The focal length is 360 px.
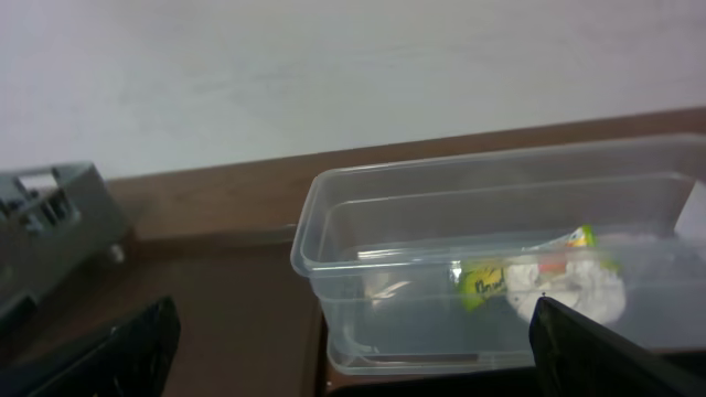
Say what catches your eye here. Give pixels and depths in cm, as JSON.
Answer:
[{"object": "rack", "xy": [50, 215], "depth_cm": 38.9}, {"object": "tub", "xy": [442, 221], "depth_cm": 33.9}]

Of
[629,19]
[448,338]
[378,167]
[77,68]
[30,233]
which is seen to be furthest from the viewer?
[77,68]

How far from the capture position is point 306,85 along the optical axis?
0.569 metres

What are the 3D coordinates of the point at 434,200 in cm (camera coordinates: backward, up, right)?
(-32.5, -0.3, 7.6)

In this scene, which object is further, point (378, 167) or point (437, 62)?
point (437, 62)

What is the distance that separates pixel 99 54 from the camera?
1.837ft

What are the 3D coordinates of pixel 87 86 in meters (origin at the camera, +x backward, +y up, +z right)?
(-0.588, 0.183, -0.435)

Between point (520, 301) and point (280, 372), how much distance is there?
0.594 feet

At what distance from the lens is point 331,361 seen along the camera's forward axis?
10.32 inches

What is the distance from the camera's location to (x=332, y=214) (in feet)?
1.029

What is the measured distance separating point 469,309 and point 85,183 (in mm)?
454

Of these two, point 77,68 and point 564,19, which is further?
point 77,68

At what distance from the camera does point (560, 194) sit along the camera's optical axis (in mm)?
316

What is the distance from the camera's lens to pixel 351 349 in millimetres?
261

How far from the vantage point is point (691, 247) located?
0.182 meters

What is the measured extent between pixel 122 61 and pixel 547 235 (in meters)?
0.644

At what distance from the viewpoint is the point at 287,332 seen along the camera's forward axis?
0.975ft

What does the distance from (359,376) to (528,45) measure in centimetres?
51.0
